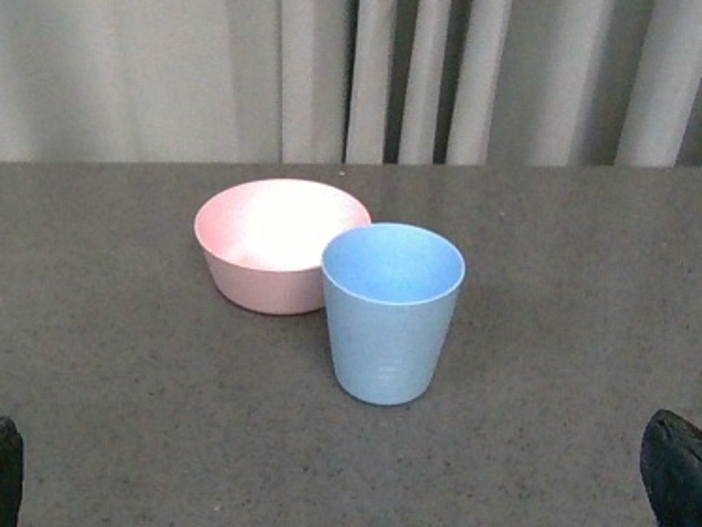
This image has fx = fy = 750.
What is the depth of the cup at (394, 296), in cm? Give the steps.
Actual size ≈ 10.2 cm
Opposite edges: (394, 224), (394, 403)
Apparent size = 403 - 224 = 179 px
Distance from the camera = focal length × actual size / apparent size = 750 × 10.2 / 179 = 42.7 cm
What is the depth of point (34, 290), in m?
0.523
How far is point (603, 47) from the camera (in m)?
0.629
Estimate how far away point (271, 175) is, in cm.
66.4
